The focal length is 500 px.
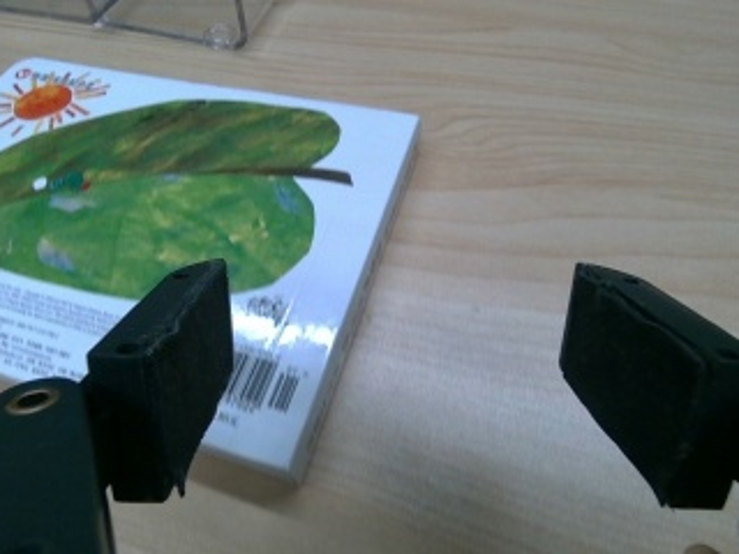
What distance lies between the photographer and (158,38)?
0.242 metres

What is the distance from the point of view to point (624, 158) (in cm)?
19.0

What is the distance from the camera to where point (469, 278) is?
163 millimetres

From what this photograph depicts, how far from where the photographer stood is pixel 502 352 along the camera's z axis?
0.487ft

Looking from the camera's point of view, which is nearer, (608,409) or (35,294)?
(608,409)

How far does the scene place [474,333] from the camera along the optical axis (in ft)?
0.498

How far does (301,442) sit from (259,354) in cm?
2.6

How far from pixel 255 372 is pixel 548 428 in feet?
0.261

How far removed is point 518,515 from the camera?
4.89 inches

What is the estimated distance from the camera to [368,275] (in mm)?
155

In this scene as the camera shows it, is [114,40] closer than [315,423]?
No

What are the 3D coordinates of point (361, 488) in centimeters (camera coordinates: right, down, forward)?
(-0.2, 5.4, 12.8)

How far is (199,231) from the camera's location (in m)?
0.157

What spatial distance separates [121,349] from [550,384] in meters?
0.116

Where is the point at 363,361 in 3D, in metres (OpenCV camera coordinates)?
(-0.002, 0.025, 0.147)

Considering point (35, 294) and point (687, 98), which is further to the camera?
point (687, 98)

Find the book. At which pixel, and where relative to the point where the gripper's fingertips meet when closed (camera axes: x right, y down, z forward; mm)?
(153,220), offset (-76, -25, 49)

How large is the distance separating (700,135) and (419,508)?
17.7 cm
